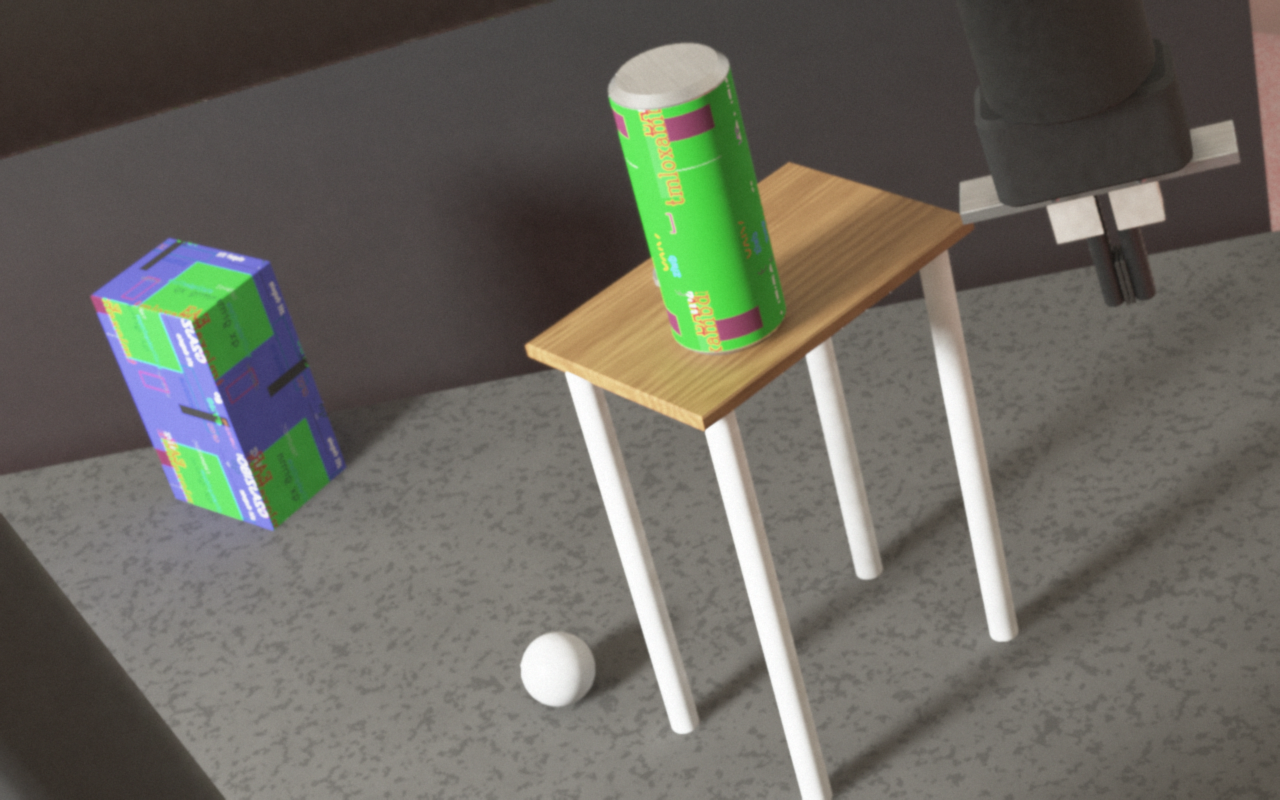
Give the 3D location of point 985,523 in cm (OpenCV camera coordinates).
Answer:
(17.5, 6.3, 120.8)

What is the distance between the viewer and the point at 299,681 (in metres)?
1.362

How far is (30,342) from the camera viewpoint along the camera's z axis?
1.817 meters

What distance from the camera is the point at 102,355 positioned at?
5.983 ft

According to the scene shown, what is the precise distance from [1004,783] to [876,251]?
0.272m

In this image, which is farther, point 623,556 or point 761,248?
point 623,556

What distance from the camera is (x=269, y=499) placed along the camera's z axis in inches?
58.43

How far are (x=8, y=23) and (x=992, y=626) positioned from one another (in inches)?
28.85

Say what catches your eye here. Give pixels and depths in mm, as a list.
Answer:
- can (698,197): 1021 mm
- ball (558,669): 1266 mm

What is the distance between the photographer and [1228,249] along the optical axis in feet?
4.935

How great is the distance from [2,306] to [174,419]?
375 millimetres

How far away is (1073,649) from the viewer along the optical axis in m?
1.234

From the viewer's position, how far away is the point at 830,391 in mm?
1249

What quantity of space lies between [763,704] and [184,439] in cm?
44.7

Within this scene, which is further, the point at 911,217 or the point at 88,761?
the point at 911,217

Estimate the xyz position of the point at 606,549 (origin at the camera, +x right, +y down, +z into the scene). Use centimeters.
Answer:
(-2.0, 8.8, 139.7)

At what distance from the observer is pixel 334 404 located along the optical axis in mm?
1848

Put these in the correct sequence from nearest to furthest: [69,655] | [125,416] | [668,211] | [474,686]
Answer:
[69,655] < [668,211] < [474,686] < [125,416]
